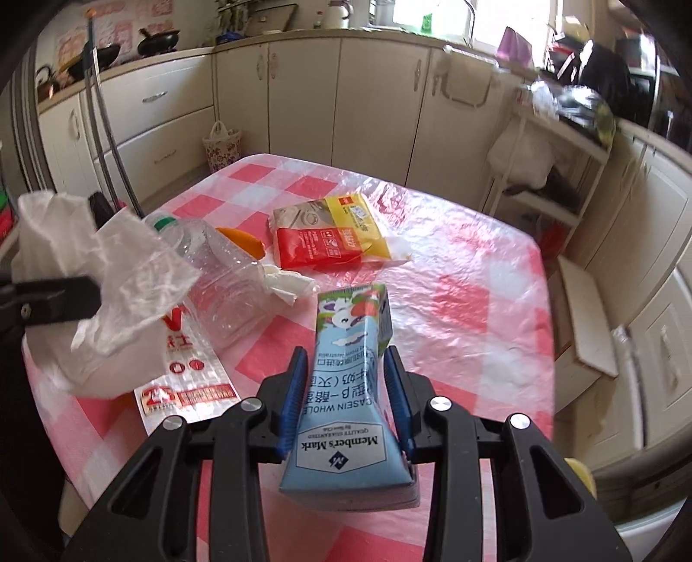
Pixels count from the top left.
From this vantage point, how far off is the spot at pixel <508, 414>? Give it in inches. It's roughly 6.0 in from the lens.
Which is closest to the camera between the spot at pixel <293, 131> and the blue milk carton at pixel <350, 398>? The blue milk carton at pixel <350, 398> is the nearer one.
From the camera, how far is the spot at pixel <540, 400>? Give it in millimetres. I'd say 157 mm.
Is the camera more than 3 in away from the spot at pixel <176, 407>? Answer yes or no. Yes.
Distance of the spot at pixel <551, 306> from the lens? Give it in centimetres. Its depth is about 65.2 cm.
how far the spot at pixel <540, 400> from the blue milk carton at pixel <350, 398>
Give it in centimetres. About 17.5 cm.
